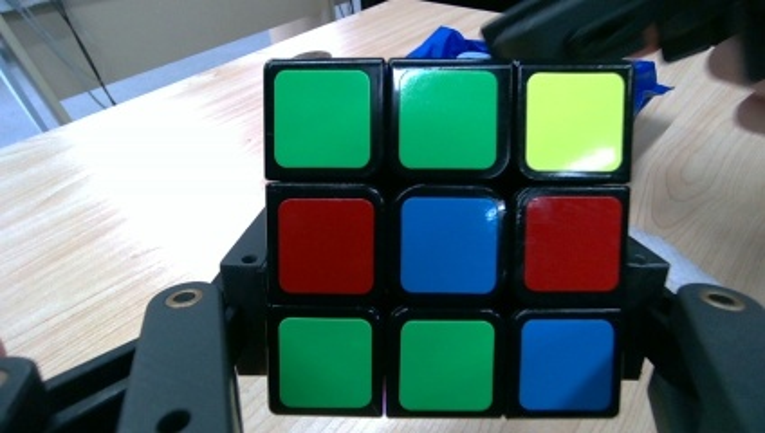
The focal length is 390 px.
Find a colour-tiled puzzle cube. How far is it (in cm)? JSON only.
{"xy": [448, 163], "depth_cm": 6.6}
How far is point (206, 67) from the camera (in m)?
1.537
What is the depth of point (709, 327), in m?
0.061
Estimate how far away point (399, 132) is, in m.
0.065
